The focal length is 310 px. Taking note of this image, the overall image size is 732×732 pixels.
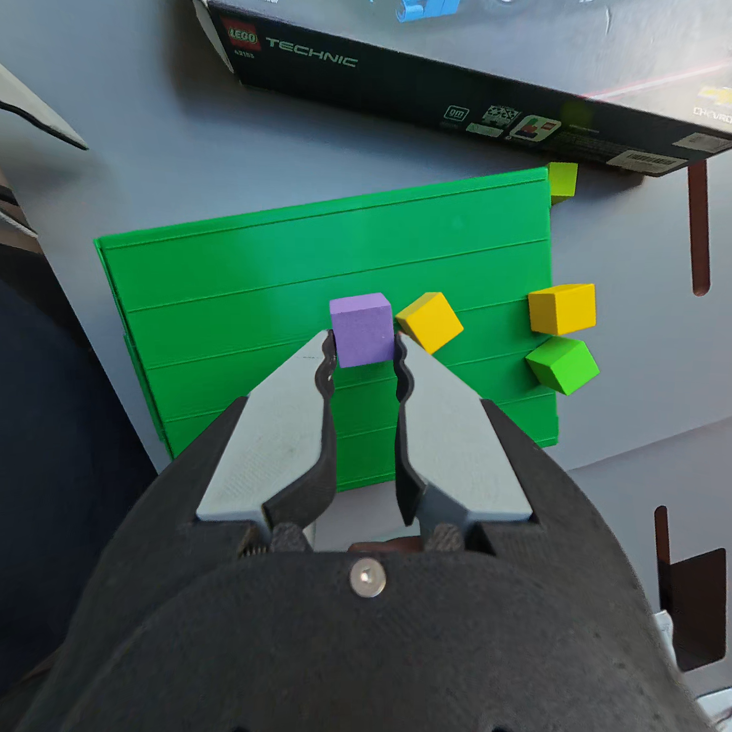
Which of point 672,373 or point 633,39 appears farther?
point 672,373

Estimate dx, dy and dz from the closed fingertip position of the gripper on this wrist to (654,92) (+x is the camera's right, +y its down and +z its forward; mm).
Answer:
(197, -173, 57)

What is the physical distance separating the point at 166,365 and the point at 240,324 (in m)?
0.051

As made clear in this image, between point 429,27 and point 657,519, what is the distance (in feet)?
2.140

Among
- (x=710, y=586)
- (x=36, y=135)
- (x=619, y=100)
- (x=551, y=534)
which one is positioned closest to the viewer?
(x=551, y=534)

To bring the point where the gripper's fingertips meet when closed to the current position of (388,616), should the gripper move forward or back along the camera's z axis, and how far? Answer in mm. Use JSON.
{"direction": "back", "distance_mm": 107}

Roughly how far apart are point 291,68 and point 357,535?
0.422 metres

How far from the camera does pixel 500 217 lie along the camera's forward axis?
7.42 inches

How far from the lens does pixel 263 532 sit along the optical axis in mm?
63

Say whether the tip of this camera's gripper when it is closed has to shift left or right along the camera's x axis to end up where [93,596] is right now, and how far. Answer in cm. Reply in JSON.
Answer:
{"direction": "left", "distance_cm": 4.5}

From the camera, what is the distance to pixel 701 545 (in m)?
0.482

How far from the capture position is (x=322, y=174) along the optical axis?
265 millimetres

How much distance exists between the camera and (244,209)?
26.4cm

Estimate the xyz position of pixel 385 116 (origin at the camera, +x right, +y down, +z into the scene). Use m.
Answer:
(0.016, -0.208, 0.256)

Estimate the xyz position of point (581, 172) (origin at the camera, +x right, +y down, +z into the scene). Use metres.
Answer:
(0.202, -0.181, 0.287)

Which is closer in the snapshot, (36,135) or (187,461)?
(187,461)

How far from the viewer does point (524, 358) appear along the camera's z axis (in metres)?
0.209

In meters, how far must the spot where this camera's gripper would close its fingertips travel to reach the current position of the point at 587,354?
0.138

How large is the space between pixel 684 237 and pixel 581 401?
7.51 inches

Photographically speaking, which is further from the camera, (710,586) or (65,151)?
(710,586)

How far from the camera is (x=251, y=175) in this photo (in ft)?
0.852

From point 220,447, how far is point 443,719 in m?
0.065

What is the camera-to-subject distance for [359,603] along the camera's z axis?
4.7 centimetres

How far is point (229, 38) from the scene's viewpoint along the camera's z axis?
200 mm

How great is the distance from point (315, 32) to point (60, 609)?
0.432m

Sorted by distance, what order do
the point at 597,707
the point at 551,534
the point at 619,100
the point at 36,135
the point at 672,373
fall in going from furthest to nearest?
the point at 672,373 → the point at 36,135 → the point at 619,100 → the point at 551,534 → the point at 597,707

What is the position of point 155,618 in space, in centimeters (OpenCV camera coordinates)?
(-3.1, 3.7, 4.5)
